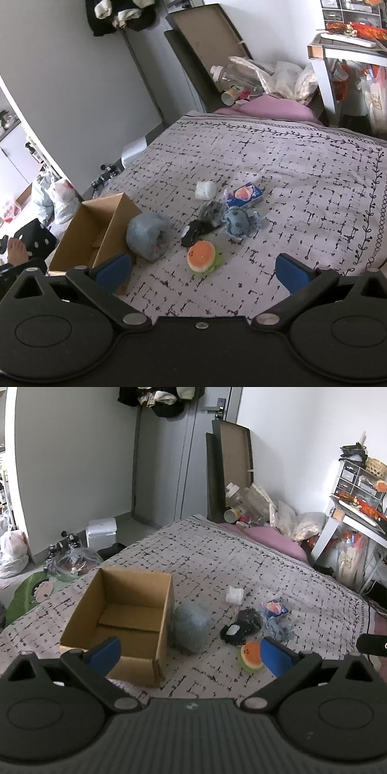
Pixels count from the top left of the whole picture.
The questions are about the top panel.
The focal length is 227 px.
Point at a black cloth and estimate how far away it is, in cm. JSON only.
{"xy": [197, 228], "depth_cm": 40.4}
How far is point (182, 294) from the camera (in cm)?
35.9
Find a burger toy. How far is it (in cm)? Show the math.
Location: (201, 253)
Opposite edges: (192, 245), (214, 270)
Apparent span = √((214 − 192)² + (270 − 245)²) = 33 px
True span ≈ 5.6 cm
Depth = focal length × true span ÷ apparent span = 227 × 5.6 ÷ 33 = 38.5 cm
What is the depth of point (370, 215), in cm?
33.6
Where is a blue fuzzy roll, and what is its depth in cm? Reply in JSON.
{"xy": [147, 234], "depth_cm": 39.5}
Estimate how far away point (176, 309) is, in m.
0.34
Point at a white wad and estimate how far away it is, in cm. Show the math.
Location: (205, 189)
Opposite edges: (195, 190), (216, 190)
Apparent span = 216 − 195 = 21 px
True span ≈ 4.8 cm
Depth = focal length × true span ÷ apparent span = 227 × 4.8 ÷ 21 = 51.9 cm
